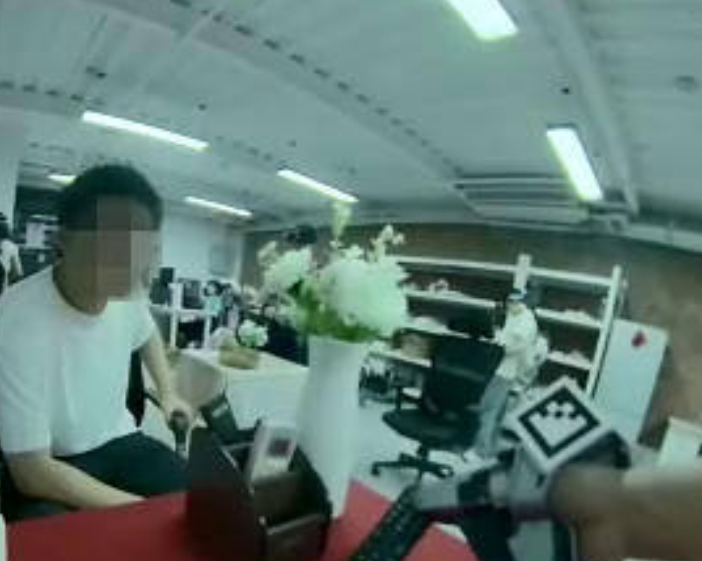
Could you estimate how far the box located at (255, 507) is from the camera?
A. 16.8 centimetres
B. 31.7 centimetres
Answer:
B
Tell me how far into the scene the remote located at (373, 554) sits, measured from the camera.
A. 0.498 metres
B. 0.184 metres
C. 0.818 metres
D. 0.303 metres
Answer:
D
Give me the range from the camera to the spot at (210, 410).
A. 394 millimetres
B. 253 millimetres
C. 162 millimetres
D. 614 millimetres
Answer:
A
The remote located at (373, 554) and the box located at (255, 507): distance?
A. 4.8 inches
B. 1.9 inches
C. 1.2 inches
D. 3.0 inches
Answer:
A
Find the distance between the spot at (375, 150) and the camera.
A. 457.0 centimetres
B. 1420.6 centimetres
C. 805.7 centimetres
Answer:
A
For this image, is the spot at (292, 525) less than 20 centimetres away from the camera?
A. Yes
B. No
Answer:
B
